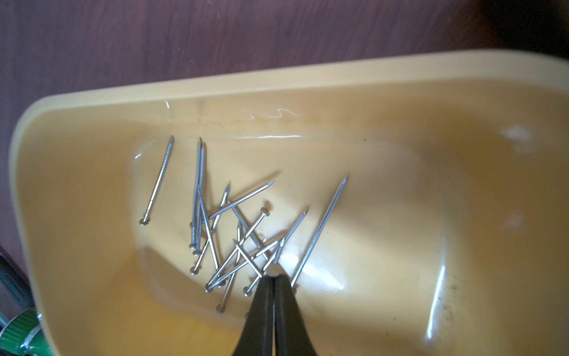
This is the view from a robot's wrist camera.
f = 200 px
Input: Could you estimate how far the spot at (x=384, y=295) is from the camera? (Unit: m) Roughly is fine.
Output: 0.12 metres.
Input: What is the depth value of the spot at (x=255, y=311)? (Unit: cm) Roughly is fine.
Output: 7 centimetres.
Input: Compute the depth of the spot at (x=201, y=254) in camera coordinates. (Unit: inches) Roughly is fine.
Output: 6 inches.
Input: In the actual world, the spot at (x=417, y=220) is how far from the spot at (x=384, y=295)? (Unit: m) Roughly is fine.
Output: 0.05 metres.
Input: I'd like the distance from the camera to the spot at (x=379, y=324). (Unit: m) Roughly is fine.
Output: 0.13 metres.
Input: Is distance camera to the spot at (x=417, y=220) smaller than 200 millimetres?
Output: Yep.
